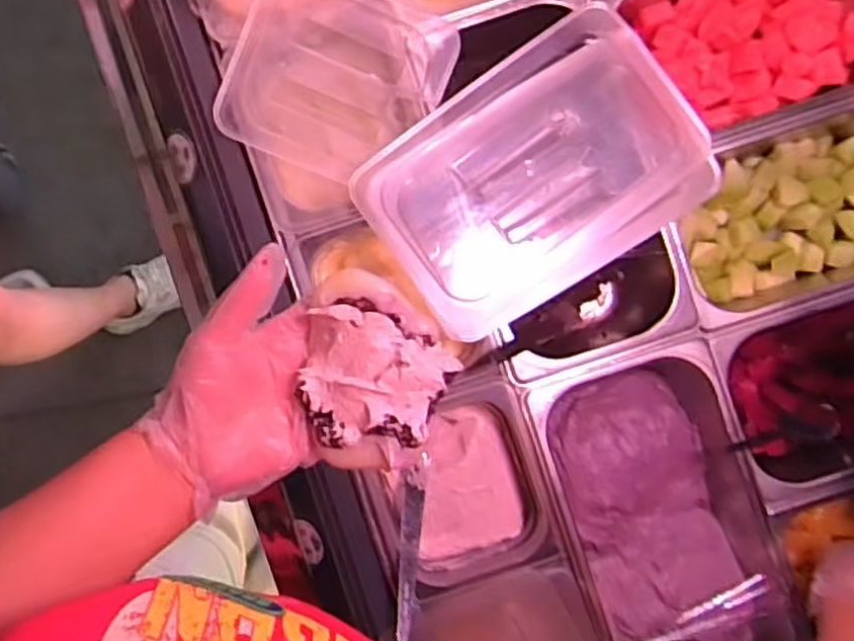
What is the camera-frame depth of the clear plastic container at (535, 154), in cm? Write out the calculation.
Edge pixels: (404, 271), (672, 83)
Actual size parallel to the image plane ≈ 27.2 cm
Size in the image = sqrt((672 - 404)^2 + (271 - 83)^2) = 327 px
Focal length ≈ 720 px
Depth = focal length * actual size / size in the image = 720 * 27.2 / 327 = 59.9 cm
